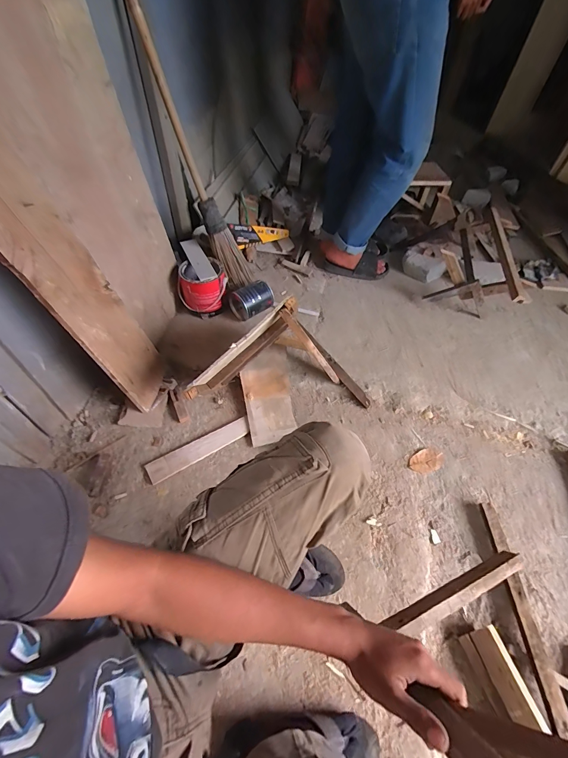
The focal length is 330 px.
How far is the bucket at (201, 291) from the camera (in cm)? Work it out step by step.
Opposite edges: (209, 258), (209, 315)
Physical size ≈ 20.5 cm
Size in the image = 315 - 258 = 57 px
Distance from the camera = focal length × physical size / size in the image = 330 × 20.5 / 57 = 118.7 cm
